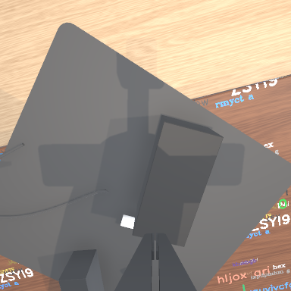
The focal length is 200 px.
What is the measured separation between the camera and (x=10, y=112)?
3.149 ft

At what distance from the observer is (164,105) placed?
11.66 inches

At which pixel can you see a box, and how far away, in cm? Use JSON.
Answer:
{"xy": [176, 179], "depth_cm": 24.5}

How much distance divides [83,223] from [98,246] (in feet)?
0.172

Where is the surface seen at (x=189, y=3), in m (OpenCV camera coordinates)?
(0.179, -0.582, 0.809)

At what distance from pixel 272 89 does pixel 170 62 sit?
654mm

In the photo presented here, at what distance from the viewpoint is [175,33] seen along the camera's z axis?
0.840 meters

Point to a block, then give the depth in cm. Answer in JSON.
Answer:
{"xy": [82, 272], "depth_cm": 32.0}

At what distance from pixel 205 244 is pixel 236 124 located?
0.219 m

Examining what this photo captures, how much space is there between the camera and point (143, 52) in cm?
86.4

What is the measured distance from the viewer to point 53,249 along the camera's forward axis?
1.212 feet

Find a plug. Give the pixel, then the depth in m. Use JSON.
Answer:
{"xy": [127, 221], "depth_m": 0.337}

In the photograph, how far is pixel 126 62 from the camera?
284 millimetres

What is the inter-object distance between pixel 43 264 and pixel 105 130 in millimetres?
281

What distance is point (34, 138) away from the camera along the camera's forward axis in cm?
31.9

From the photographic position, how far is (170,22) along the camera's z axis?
0.830 m

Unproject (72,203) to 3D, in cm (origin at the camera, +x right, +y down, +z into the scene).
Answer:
(-12.3, 9.8, 34.5)
